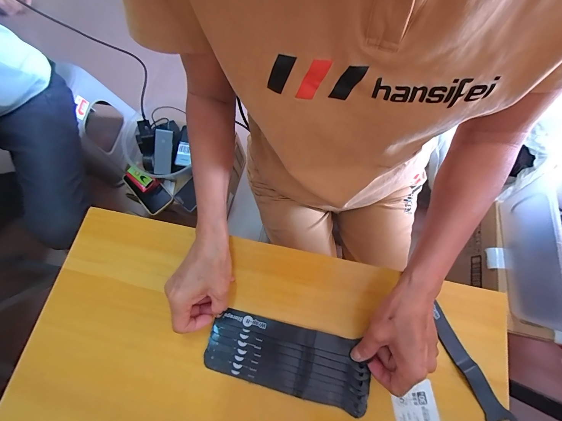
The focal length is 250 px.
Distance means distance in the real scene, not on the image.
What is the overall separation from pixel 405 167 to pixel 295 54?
271mm

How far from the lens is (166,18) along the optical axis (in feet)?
0.689

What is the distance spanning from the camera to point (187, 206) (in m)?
0.716

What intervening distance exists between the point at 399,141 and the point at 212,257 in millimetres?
240

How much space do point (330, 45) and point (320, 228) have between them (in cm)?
30.6

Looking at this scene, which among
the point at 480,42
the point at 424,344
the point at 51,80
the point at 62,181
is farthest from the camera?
the point at 51,80

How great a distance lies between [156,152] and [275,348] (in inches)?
24.01

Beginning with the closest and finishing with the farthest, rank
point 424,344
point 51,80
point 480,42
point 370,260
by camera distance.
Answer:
1. point 480,42
2. point 424,344
3. point 370,260
4. point 51,80

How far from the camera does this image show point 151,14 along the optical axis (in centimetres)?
20.4

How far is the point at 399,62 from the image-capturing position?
186mm

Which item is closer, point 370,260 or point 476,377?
point 476,377

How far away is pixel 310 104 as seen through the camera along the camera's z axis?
0.766ft

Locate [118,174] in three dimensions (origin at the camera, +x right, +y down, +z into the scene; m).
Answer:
(-0.622, -0.139, 0.959)

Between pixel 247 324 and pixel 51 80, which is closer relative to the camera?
pixel 247 324

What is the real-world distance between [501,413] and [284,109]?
1.340 ft

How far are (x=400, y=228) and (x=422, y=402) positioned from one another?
24.6 centimetres

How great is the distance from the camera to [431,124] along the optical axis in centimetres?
23.4

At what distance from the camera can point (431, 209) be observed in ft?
0.978

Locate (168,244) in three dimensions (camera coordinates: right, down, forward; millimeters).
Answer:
(-161, 49, 360)

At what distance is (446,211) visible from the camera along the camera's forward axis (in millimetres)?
279

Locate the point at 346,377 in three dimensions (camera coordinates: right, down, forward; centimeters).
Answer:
(7.7, 19.8, 29.8)

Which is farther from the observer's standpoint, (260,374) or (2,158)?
(2,158)

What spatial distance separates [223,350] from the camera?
31.4 cm
